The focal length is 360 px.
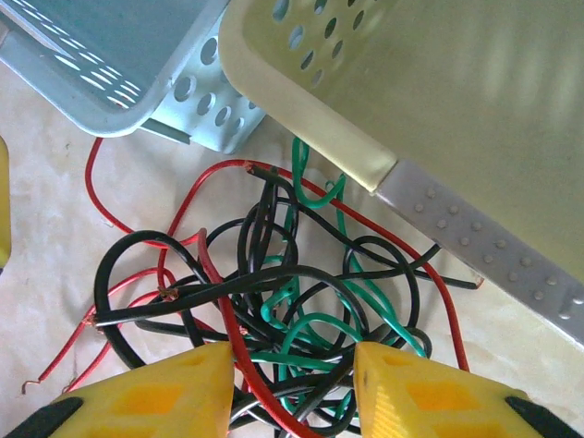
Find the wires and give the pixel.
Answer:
(273, 274)

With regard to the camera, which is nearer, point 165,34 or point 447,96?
point 447,96

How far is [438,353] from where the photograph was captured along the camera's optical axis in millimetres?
161

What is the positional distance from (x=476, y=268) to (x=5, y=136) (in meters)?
0.280

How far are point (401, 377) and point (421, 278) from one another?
3.99 inches

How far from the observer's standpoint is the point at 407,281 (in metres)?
0.159

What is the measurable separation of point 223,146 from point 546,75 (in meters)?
0.144

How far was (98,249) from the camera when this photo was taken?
21.0cm

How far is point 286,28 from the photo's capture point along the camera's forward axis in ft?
0.393

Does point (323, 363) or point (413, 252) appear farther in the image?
point (413, 252)

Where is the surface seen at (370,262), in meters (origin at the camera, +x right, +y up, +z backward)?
(0.037, -0.021, -0.171)

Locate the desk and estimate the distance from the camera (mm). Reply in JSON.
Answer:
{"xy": [52, 265], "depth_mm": 218}

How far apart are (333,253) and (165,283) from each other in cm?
9.2

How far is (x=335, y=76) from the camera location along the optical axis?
0.561ft

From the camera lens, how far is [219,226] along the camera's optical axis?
0.191 meters

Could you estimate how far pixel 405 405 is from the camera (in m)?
0.061

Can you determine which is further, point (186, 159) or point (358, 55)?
point (186, 159)

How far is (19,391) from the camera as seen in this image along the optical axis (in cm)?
21.8

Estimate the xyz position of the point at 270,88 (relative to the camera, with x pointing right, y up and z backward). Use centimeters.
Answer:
(-0.6, 3.5, -9.8)
